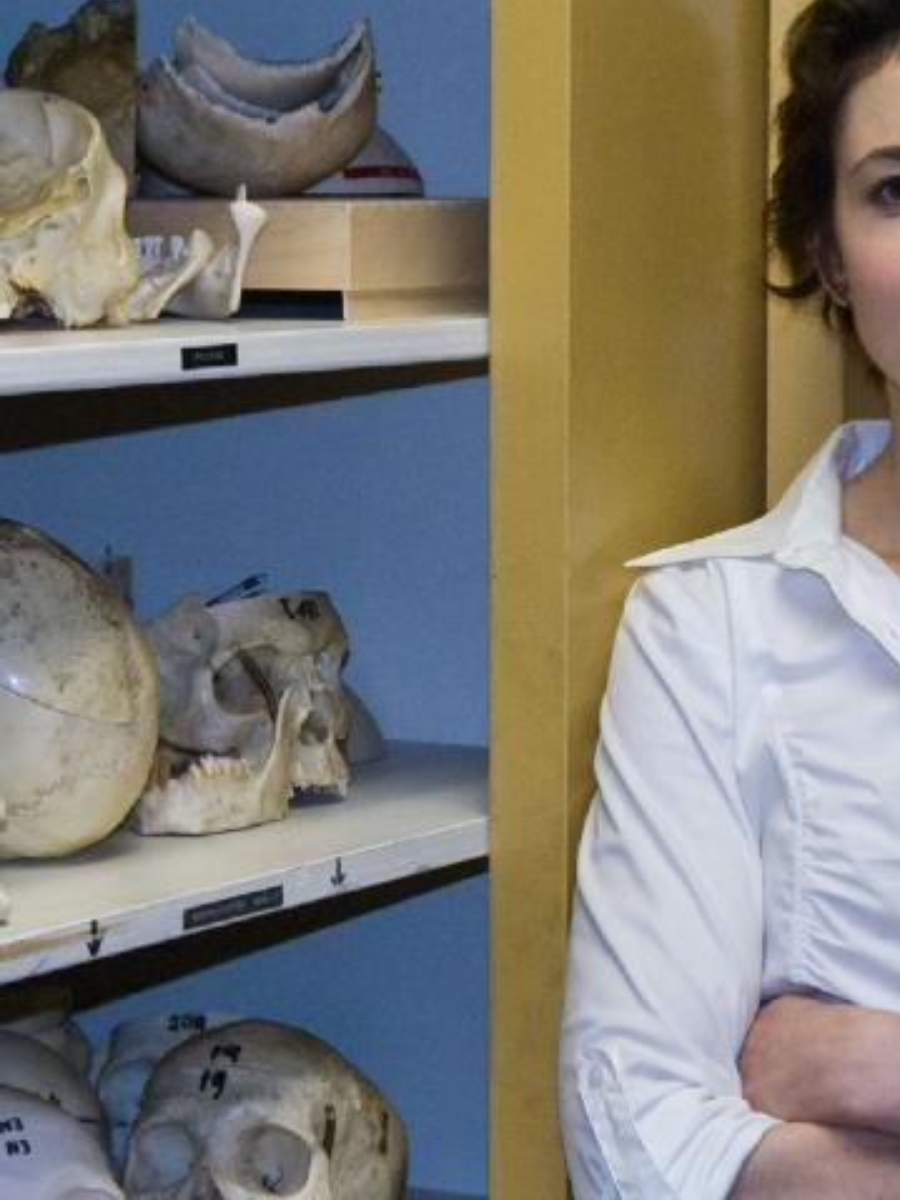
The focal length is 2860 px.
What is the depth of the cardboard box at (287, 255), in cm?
213.7
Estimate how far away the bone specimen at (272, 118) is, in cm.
220.5
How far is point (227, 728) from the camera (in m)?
2.19
